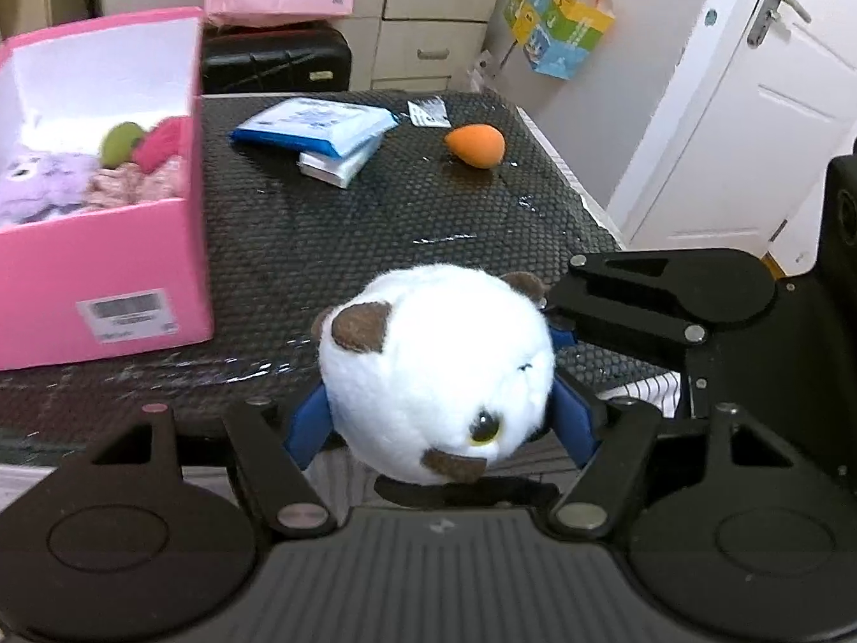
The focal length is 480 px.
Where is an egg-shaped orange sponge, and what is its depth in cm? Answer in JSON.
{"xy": [476, 145], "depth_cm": 41.6}
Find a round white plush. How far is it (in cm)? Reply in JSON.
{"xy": [433, 371], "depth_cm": 11.5}
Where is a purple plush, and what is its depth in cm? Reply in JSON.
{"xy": [32, 186], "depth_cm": 25.3}
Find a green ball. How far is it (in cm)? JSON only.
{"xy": [121, 141], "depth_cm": 30.7}
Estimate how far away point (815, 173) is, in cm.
120.5
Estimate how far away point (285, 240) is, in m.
0.328
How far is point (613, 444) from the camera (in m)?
0.084
